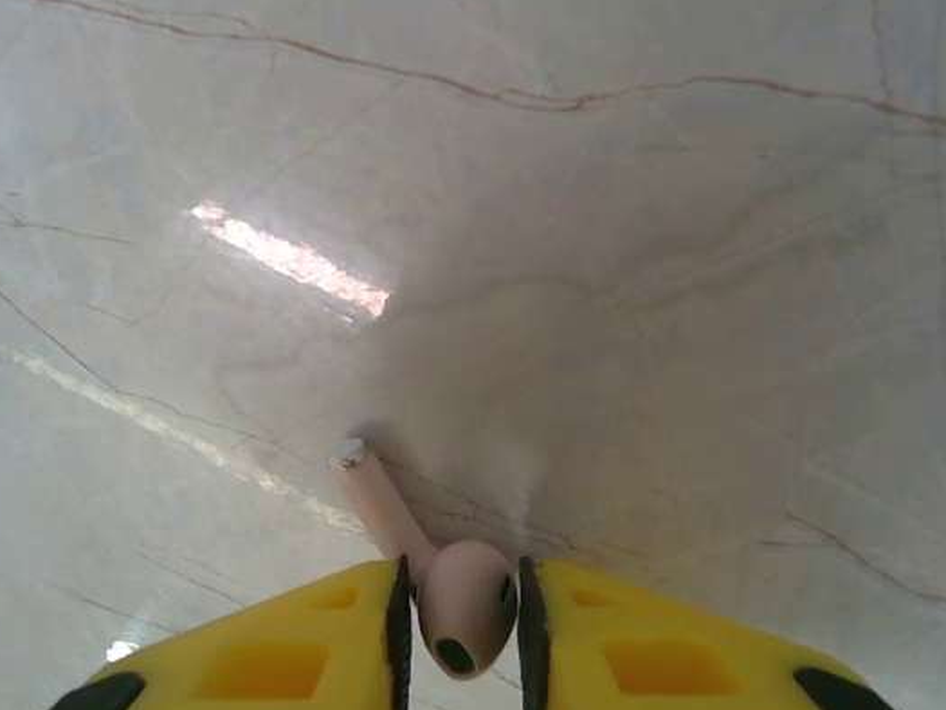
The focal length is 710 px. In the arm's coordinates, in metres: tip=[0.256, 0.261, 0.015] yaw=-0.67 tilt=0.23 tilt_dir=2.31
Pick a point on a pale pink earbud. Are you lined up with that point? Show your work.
Pale pink earbud: pixel (463, 581)
Where the gripper would land: (464, 597)
Error right in the picture ≈ 0.001 m
Error up in the picture ≈ 0.006 m
Picture right, in the arm's axes = (cos(yaw), sin(yaw)) = (cos(-0.67), sin(-0.67)) = (0.784, -0.621)
Picture up, in the arm's axes = (-sin(yaw), cos(yaw)) = (0.621, 0.784)
Move = error right × picture right + error up × picture up = 0.001 × (0.784, -0.621) + 0.006 × (0.621, 0.784) = (0.005, 0.004) m
New position = tip + move = (0.256, 0.261) + (0.005, 0.004) = (0.261, 0.265) m
Length of the move = √(0.005² + 0.004²) = 0.006 m
Lined up (within 0.02 m)? 0.006 < 0.02, so yes
